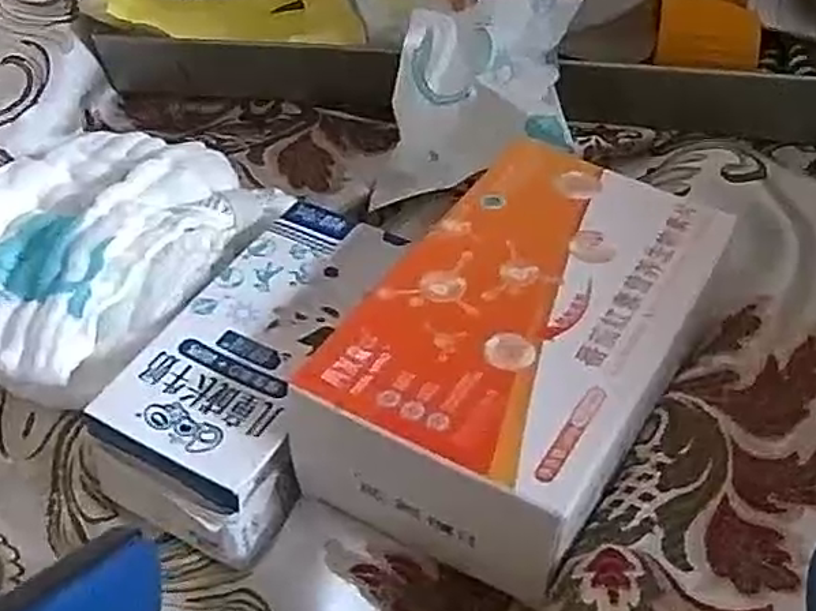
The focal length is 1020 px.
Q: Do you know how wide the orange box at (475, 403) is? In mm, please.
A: Approximately 78 millimeters.
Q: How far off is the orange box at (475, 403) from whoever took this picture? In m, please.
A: I'd say 0.24 meters.
